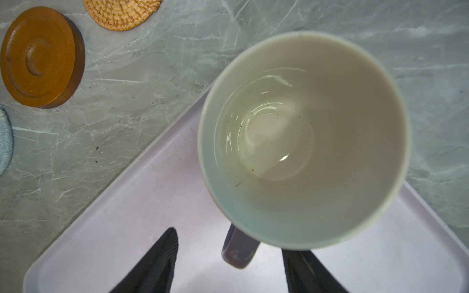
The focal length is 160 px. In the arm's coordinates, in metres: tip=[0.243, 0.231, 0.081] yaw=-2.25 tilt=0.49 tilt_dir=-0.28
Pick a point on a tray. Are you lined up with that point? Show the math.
Tray: at (408, 254)
Spot straight below the gripper: (226, 235)
Gap right in the picture ~ 0.141 m
Gap up in the picture ~ -0.039 m
Picture right, in the arm's axes = (cos(yaw), sin(yaw)) = (cos(-2.25), sin(-2.25)) = (-0.628, -0.778)
Picture up, in the arm's axes = (-sin(yaw), cos(yaw)) = (0.778, -0.628)
Move = gap right * picture right + gap up * picture up = 0.141 * (-0.628, -0.778) + (-0.039) * (0.778, -0.628) = (-0.119, -0.085) m
New position = tip + move = (0.243, 0.231) + (-0.119, -0.085) = (0.124, 0.146) m
Length of the move = sqrt((-0.119)**2 + (-0.085)**2) = 0.146 m
Lined up (within 0.02 m)? 0.146 >= 0.02, so no
